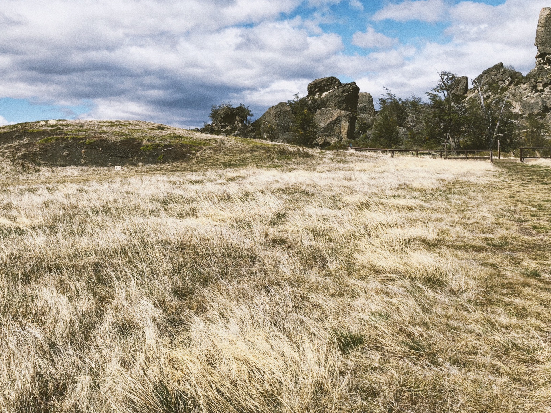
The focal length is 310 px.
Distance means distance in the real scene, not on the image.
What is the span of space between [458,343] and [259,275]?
2.26m

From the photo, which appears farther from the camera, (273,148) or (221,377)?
(273,148)

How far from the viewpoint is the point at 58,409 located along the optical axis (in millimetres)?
2009

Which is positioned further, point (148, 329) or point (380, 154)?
point (380, 154)

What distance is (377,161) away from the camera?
26.9 metres

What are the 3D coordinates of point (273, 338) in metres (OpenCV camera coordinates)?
(-0.02, 1.12, 2.66)

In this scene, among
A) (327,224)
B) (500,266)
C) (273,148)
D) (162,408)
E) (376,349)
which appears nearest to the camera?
(162,408)

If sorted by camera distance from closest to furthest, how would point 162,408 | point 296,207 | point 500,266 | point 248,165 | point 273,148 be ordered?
point 162,408 < point 500,266 < point 296,207 < point 248,165 < point 273,148

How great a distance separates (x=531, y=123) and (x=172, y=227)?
7298cm

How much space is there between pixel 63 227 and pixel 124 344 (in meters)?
5.16

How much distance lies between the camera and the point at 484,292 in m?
3.57

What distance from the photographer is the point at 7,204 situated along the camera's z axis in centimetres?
926

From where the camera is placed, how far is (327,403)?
2.05m

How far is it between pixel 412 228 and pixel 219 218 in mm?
4079

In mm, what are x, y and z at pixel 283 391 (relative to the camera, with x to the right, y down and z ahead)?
(51, 1234, 2096)

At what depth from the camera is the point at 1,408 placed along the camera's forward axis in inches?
77.2

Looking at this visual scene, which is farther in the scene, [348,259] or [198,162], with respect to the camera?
[198,162]

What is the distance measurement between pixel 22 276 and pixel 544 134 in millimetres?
77922

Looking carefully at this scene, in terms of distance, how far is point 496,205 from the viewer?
27.5 ft

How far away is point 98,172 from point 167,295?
22915 millimetres

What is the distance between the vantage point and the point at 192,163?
26978 millimetres

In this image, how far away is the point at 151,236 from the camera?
5.85m

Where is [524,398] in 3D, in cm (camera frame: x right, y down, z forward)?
(158, 122, 207)
